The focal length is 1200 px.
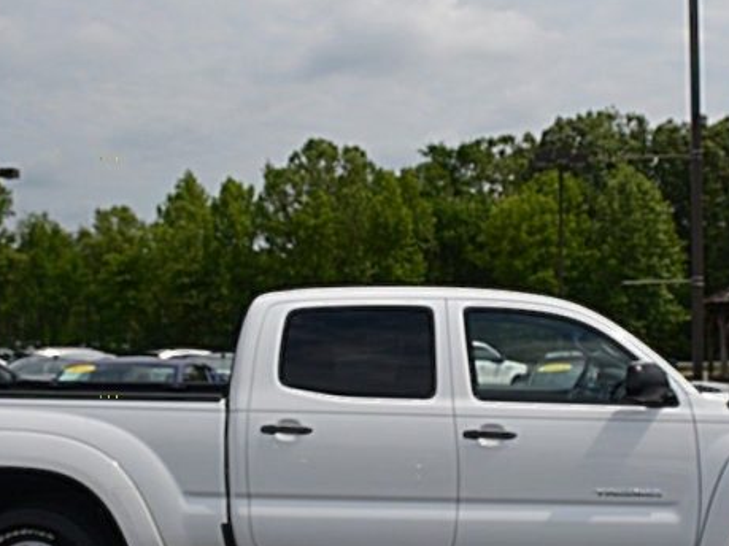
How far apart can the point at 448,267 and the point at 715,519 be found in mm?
54666

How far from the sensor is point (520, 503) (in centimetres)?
603

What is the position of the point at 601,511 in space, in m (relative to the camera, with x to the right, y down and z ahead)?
(1.20, 1.21, 6.01)

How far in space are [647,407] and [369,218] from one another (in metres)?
42.7

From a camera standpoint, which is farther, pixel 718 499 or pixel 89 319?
pixel 89 319

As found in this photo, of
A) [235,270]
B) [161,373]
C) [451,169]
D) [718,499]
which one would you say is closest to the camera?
[718,499]

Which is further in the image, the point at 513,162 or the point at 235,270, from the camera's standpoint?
the point at 513,162

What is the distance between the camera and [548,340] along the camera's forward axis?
6368 millimetres

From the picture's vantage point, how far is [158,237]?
168ft

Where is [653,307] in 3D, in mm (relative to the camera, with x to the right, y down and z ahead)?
(11739, 1382, 48353)

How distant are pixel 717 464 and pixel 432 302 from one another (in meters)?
1.70

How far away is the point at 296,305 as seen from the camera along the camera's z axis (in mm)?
6517

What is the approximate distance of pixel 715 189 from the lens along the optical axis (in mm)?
74150

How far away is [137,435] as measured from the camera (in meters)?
6.24

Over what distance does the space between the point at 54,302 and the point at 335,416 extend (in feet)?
152

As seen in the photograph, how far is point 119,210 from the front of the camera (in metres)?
54.9

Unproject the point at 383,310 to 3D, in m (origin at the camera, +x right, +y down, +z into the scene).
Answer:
(0.10, 0.20, 6.46)

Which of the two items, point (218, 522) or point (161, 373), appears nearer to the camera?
point (218, 522)

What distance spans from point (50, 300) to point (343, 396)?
46.2m

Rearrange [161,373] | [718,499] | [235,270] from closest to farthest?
[718,499], [161,373], [235,270]

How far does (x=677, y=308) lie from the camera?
48.7 m

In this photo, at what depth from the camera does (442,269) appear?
60.5m

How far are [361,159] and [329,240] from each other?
16.8 ft
